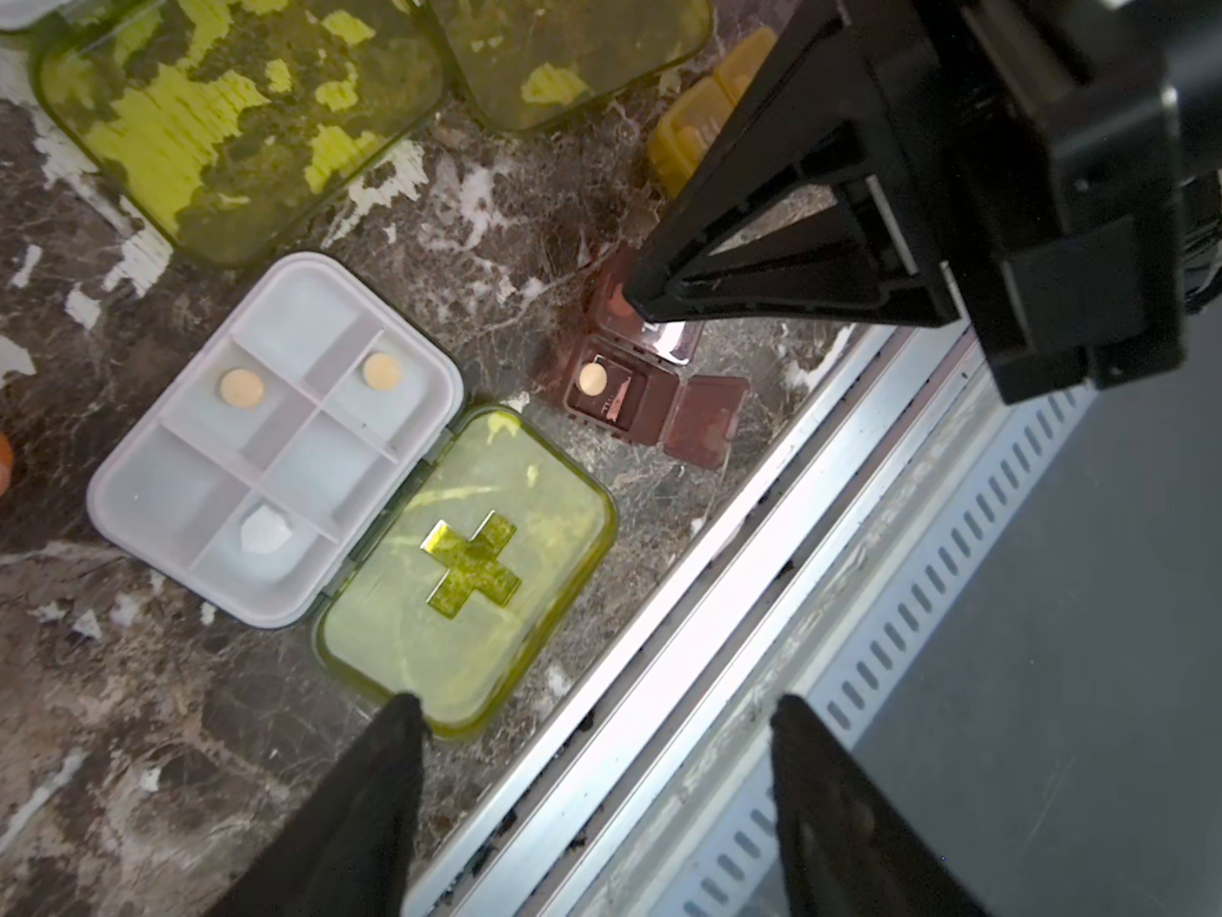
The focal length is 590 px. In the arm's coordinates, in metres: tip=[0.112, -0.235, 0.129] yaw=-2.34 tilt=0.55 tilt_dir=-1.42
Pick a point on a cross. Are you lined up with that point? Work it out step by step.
Cross: at (470, 570)
Spot straight below the gripper: (479, 532)
Offset right in the image ≈ -0.002 m
Offset up in the image ≈ -0.012 m
Image right, in the arm's axes = (cos(yaw), sin(yaw)) = (cos(-2.34), sin(-2.34)) = (-0.696, -0.718)
Image up, in the arm's axes = (-sin(yaw), cos(yaw)) = (0.718, -0.696)
Move = offset right × image right + offset up × image up = -0.002 × (-0.696, -0.718) + (-0.012) × (0.718, -0.696) = (-0.007, 0.010) m
New position = tip + move = (0.112, -0.235) + (-0.007, 0.010) = (0.105, -0.225) m
Distance to move = √((-0.007)² + 0.010²) = 0.012 m
Lined up (within 0.02 m)? 0.012 < 0.02, so yes
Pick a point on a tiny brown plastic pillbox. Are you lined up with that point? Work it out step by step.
Tiny brown plastic pillbox: at (620, 402)
Spot straight below the gripper: (479, 532)
Offset right in the image ≈ 0.047 m
Offset up in the image ≈ 0.044 m
Image right, in the arm's axes = (cos(yaw), sin(yaw)) = (cos(-2.34), sin(-2.34)) = (-0.696, -0.718)
Image up, in the arm's axes = (-sin(yaw), cos(yaw)) = (0.718, -0.696)
Move = offset right × image right + offset up × image up = 0.047 × (-0.696, -0.718) + 0.044 × (0.718, -0.696) = (-0.001, -0.064) m
New position = tip + move = (0.112, -0.235) + (-0.001, -0.064) = (0.111, -0.299) m
Distance to move = √((-0.001)² + (-0.064)²) = 0.064 m
Lined up (within 0.02 m)? 0.064 ≥ 0.02, so no
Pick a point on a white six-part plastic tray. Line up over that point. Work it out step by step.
White six-part plastic tray: at (272, 439)
Spot straight below the gripper: (479, 532)
Offset right in the image ≈ -0.061 m
Offset up in the image ≈ 0.036 m
Image right, in the arm's axes = (cos(yaw), sin(yaw)) = (cos(-2.34), sin(-2.34)) = (-0.696, -0.718)
Image up, in the arm's axes = (-sin(yaw), cos(yaw)) = (0.718, -0.696)
Move = offset right × image right + offset up × image up = -0.061 × (-0.696, -0.718) + 0.036 × (0.718, -0.696) = (0.068, 0.019) m
New position = tip + move = (0.112, -0.235) + (0.068, 0.019) = (0.180, -0.216) m
Distance to move = √(0.068² + 0.019²) = 0.071 m
Lined up before the move (within 0.02 m)? 0.071 ≥ 0.02, so no
